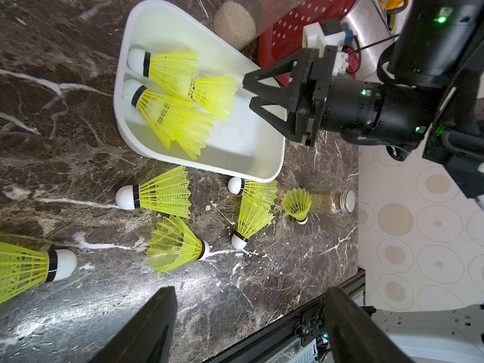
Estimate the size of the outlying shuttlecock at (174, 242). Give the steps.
Real size ≈ 6.6 cm
Opposite edges: (165, 217), (182, 264)
Size in the image = √((182 − 165)² + (264 − 217)²) = 50 px
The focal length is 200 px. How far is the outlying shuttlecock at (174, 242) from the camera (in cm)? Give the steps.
Distance = focal length × real size ÷ size in the image = 200 × 6.6 ÷ 50 = 26.4 cm
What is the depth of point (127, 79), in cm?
23.5
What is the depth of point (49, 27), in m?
0.20
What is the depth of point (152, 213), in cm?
26.5
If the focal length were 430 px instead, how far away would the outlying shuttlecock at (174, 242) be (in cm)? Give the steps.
Distance = focal length × real size ÷ size in the image = 430 × 6.6 ÷ 50 = 56.8 cm
